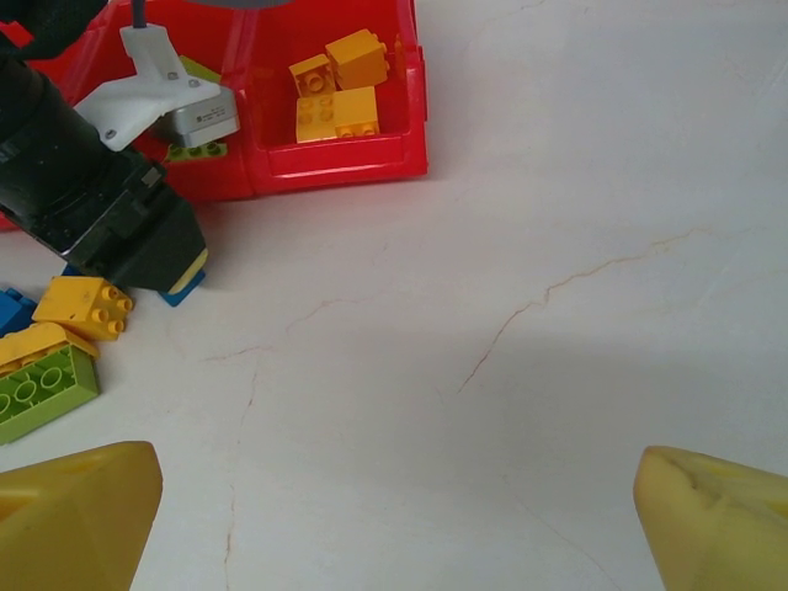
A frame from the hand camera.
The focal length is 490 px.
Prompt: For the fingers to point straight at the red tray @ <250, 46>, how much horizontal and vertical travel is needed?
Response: left 100 millimetres; up 77 millimetres

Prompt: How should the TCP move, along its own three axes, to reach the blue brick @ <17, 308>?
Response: left 240 millimetres; down 71 millimetres; forward 196 millimetres

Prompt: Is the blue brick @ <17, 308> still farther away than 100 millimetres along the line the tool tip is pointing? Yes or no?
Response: yes

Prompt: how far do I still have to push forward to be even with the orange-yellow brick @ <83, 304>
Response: 192 millimetres

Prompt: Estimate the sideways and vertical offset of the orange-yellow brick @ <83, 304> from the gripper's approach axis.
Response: left 194 millimetres; down 66 millimetres

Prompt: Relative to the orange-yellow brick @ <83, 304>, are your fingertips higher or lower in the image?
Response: lower

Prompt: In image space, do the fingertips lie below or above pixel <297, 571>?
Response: above

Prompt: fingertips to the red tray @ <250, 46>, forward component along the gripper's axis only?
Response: 297 millimetres

